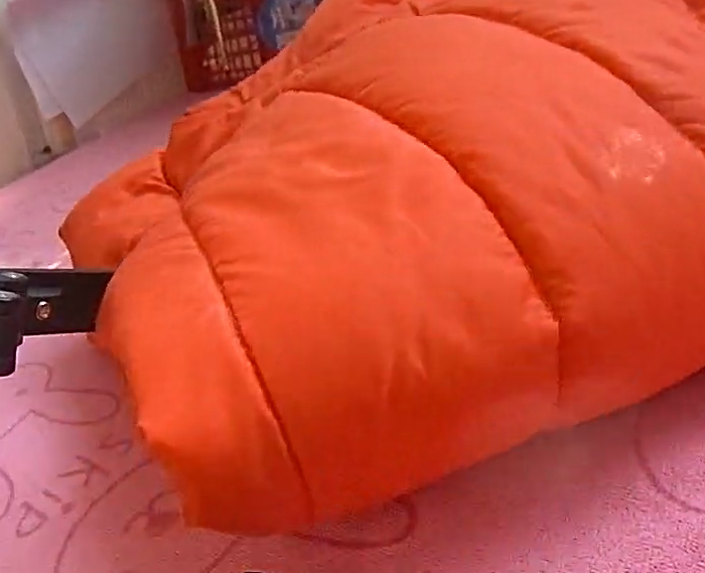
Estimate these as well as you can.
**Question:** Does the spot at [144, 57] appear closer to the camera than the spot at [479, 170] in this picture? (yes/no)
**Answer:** no

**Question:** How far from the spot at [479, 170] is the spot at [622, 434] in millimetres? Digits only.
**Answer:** 87

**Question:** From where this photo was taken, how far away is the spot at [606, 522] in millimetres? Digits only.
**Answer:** 168

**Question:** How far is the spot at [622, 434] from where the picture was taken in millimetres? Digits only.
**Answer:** 193

